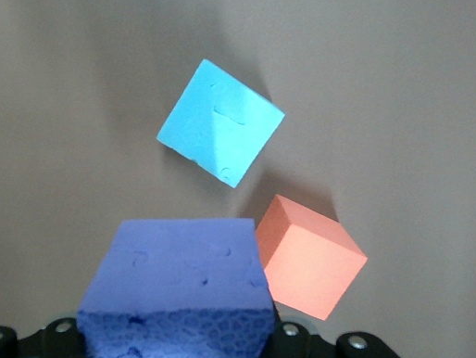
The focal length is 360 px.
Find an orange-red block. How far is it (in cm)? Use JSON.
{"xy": [312, 260], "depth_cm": 25.1}
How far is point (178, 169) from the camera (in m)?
0.30
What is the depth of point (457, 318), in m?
0.33
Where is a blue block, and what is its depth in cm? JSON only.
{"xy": [219, 124], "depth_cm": 22.6}
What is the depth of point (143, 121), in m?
0.29
